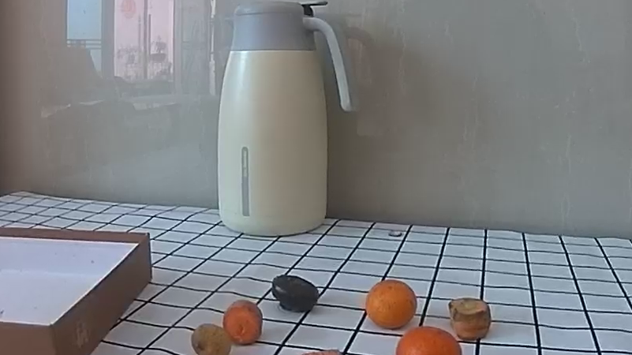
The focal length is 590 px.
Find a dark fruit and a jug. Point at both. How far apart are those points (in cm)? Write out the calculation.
Dark fruit: at (295, 293), depth ≈ 47.8 cm
Jug: at (273, 111), depth ≈ 64.5 cm
Difference across the image ≈ 19.1 cm
Depth difference = 64.5 − 47.8 = 16.7 cm
Total distance = √(difference across the image² + depth difference²) = √(19.1² + 16.7²) = 25.4 cm
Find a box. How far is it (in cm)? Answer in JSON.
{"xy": [5, 304], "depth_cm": 45.4}
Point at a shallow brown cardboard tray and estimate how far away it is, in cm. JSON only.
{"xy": [1, 350], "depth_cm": 33.3}
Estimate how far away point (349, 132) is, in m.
0.75
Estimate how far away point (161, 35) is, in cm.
77.5
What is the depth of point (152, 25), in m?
0.77
